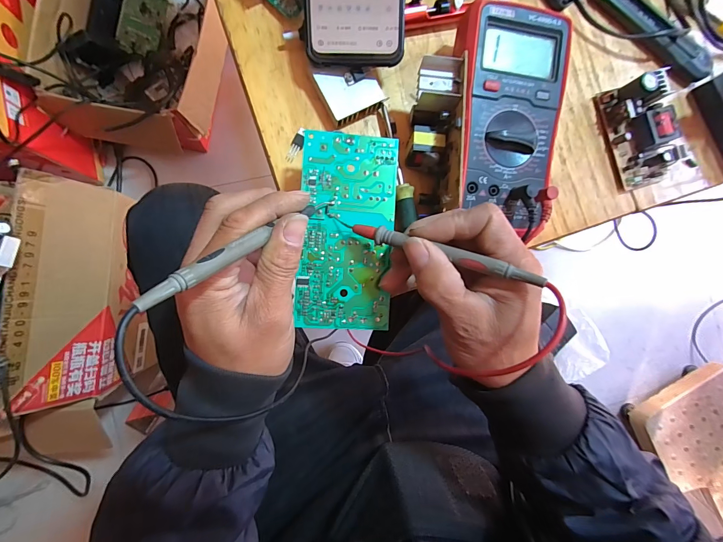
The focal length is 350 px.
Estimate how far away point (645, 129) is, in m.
0.313
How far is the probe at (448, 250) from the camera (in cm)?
22.4
